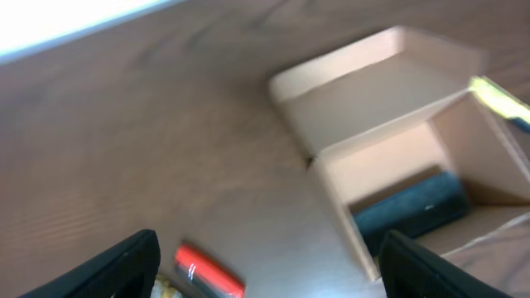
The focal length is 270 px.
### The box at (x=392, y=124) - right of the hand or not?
Yes

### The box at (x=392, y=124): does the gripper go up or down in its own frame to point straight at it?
Down

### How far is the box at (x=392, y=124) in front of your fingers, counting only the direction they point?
~8.4 in

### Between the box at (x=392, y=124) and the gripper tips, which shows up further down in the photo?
The gripper tips

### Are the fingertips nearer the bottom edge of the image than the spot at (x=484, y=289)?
No

